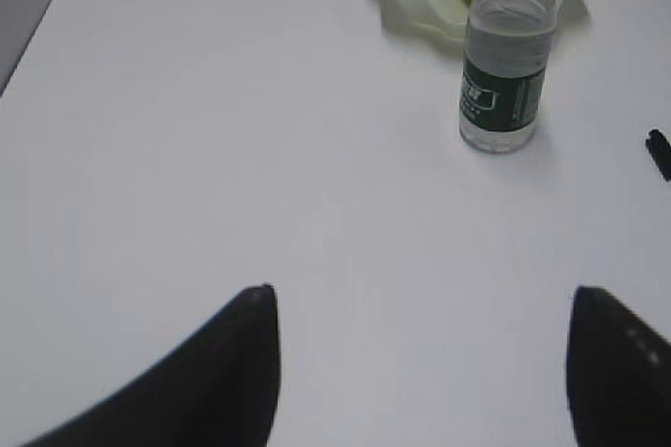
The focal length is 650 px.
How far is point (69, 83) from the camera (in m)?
0.538
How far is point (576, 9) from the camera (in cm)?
61.3
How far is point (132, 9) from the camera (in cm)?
61.3
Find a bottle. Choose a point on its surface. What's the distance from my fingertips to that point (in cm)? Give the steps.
Where the fingertips would meet: pixel (421, 352), depth ≈ 12.0 cm
Bottle: pixel (509, 26), depth ≈ 39.5 cm
Forward = object depth - fingertip depth = 39.5 - 12.0 = 27.5 cm
Right of the fingertips ≈ 6.0 cm
Down from the fingertips ≈ -11.7 cm
Distance = √(forward² + right² + down²) = √(27.5² + 6.0² + (-11.7)²) = 30.5 cm
